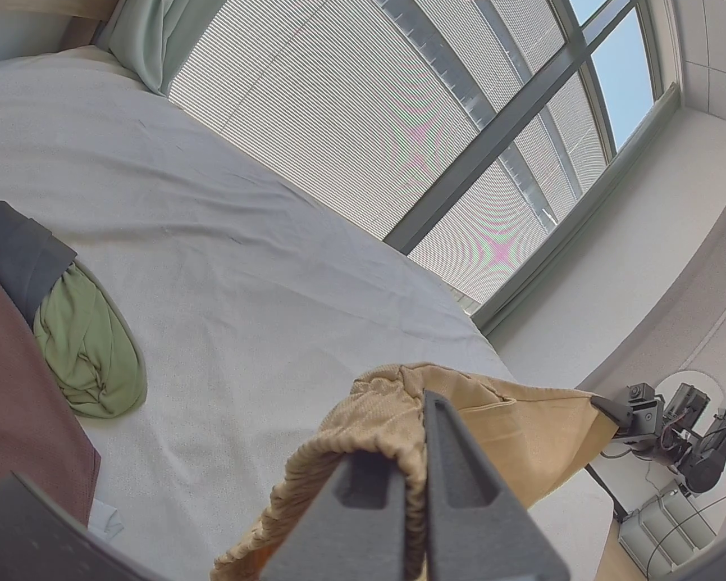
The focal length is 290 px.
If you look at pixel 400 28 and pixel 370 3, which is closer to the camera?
pixel 370 3

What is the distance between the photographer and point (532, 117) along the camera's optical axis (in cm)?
119.5

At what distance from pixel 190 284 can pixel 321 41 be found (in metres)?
1.012

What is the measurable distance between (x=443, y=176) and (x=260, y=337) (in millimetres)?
1350

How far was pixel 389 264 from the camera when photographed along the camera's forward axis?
46.96 inches

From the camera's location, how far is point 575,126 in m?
1.347

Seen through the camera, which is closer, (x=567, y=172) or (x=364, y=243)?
(x=364, y=243)

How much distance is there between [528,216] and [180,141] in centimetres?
190.0

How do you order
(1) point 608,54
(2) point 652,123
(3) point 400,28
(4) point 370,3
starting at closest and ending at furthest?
(4) point 370,3 → (3) point 400,28 → (1) point 608,54 → (2) point 652,123

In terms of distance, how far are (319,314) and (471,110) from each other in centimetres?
131.6

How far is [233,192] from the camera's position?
0.685m

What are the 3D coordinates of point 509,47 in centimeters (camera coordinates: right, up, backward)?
(71.1, 121.6, -102.5)

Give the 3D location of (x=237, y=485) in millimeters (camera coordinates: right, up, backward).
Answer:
(-128, -195, -259)

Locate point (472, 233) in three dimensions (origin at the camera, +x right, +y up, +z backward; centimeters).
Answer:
(65.5, 33.5, -163.8)

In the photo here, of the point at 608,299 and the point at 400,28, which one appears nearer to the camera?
the point at 400,28

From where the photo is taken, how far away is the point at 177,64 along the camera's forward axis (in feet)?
2.322

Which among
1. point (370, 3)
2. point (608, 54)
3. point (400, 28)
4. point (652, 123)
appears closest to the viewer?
point (370, 3)

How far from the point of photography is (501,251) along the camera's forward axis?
1.817 m

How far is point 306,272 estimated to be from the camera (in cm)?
67.5

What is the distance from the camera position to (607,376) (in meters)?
1.820

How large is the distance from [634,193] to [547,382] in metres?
1.557

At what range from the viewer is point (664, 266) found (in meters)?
1.303

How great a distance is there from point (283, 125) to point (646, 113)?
2688mm
